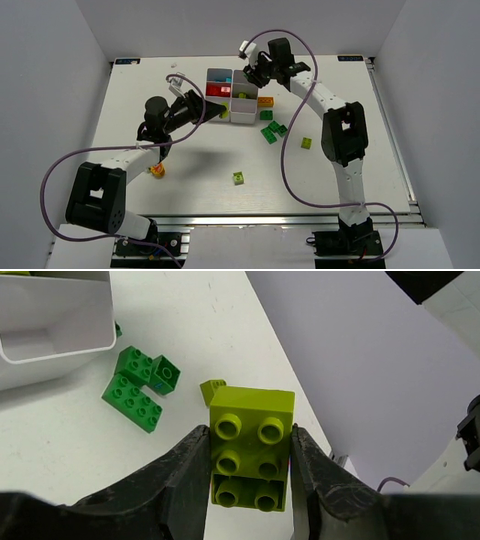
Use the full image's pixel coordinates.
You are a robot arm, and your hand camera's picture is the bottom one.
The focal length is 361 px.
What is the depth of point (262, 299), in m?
0.809
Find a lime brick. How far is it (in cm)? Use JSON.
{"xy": [250, 445], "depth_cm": 13.7}
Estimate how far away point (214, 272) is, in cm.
63.0
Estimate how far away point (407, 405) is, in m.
0.775
